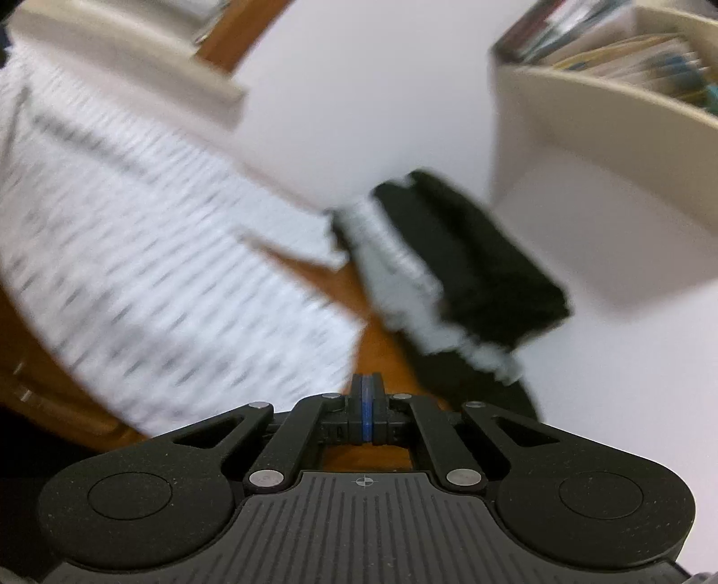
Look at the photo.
> If you stretched a string from the spot at pixel x=247, y=307 straight to the spot at pixel x=328, y=353, how long would it be? Spell it out.
Sixty-eight millimetres.
> From where this photo was taken, how far away is the spot at pixel x=89, y=350? Spell it out.
One hundred forty-six millimetres.
> What's the distance to the spot at pixel x=330, y=47 from the camera position? Spell it out.
Four hundred thirty-seven millimetres.
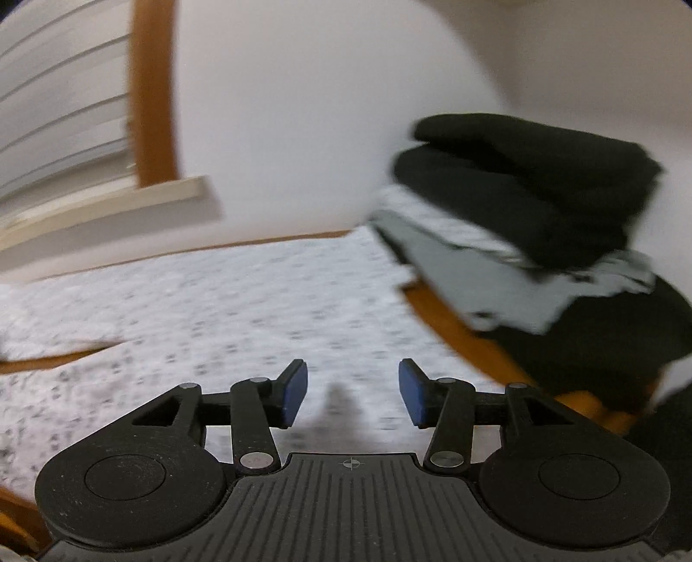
> If you stretched a string from the spot at pixel x=104, y=413 straight to the spot at pixel x=599, y=225, how long would it be? Spell it out.
Four hundred forty-nine millimetres.
> From where this photo was taken, how far away is the spot at pixel x=104, y=413? Spell it out.
One hundred sixty-two millimetres.
> What's the distance to the spot at pixel x=598, y=157 from the camera position? Spell it out.
Two hundred thirty-six millimetres.
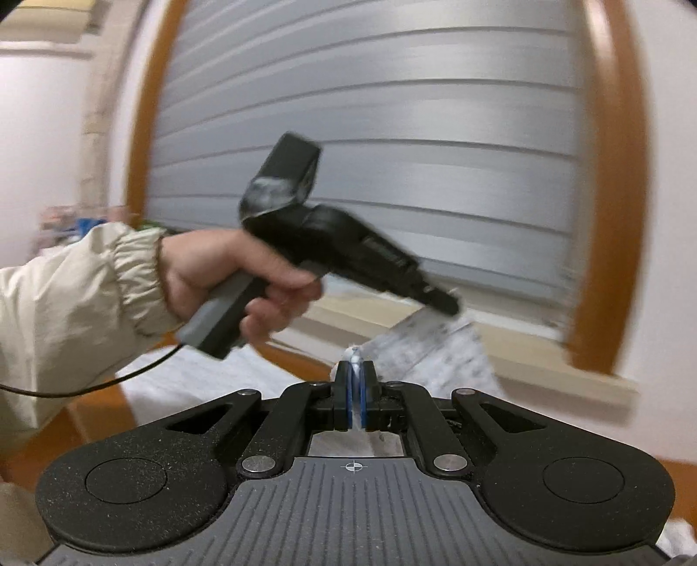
> If you stretched a string from the spot at pixel x=303, y=217 straight to the spot at pixel x=310, y=67, how long would it be? Spell it out.
Six hundred forty-eight millimetres.
> From where this photo was taken, how far away is the spot at pixel x=310, y=67? Spell it out.
Six hundred forty-six millimetres.
> What's the distance to the spot at pixel x=525, y=75 from the camera position? Spell it out.
Four hundred thirteen millimetres.
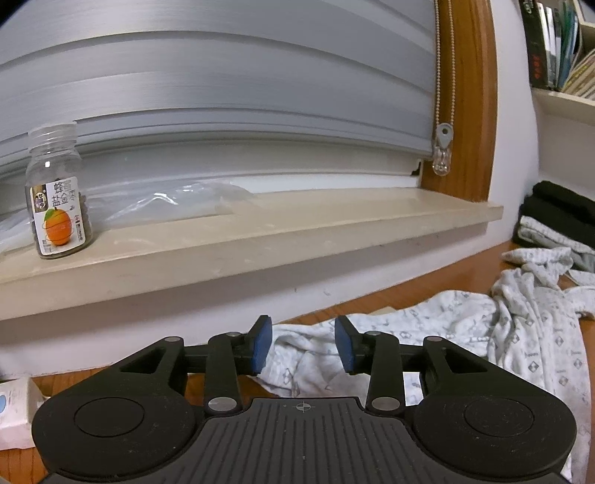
> If you stretched a string from the spot at pixel x=508, y=134 straight to the spot at pixel x=375, y=242, how long would it be? Spell it out.
Five hundred thirty millimetres.
> From where this photo was taken, how far away is the spot at pixel x=508, y=134? Spell it out.
Four hundred fifty-nine millimetres.
> What's the distance to the spot at pixel x=375, y=242 from the camera position? Spell it out.
Two hundred fifty-two millimetres.
